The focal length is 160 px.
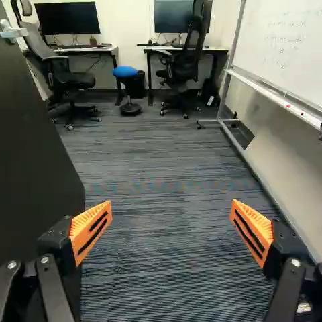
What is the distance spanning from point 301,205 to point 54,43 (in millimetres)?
3746

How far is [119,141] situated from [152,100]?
1280 millimetres

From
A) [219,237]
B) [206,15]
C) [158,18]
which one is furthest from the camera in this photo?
[158,18]

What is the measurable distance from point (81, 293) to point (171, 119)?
2085 millimetres

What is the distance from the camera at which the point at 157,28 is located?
2375mm

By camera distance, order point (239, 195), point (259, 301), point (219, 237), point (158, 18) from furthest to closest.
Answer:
1. point (158, 18)
2. point (239, 195)
3. point (219, 237)
4. point (259, 301)

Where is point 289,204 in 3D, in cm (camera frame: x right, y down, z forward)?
(89.1, 30.2, 104.3)

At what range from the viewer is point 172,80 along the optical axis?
2154mm

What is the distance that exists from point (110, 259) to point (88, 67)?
3.102 meters

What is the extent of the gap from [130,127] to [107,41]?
5.309 feet

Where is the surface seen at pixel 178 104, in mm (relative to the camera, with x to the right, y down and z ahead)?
(288, -939, 2674)

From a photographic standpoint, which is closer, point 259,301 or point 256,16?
point 259,301

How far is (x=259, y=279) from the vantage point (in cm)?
79.6

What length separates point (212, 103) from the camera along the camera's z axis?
8.922ft

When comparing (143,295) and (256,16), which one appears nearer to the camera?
(143,295)

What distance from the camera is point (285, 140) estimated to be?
3.744 ft

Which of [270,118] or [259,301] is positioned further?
[270,118]

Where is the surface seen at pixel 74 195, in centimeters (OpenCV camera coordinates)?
(-55.8, 22.0, 104.3)

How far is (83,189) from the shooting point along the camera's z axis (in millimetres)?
1278

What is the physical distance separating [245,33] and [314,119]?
3.649 feet

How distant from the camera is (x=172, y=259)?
888mm

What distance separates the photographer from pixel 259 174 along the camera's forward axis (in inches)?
51.82

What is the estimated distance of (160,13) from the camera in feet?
7.402
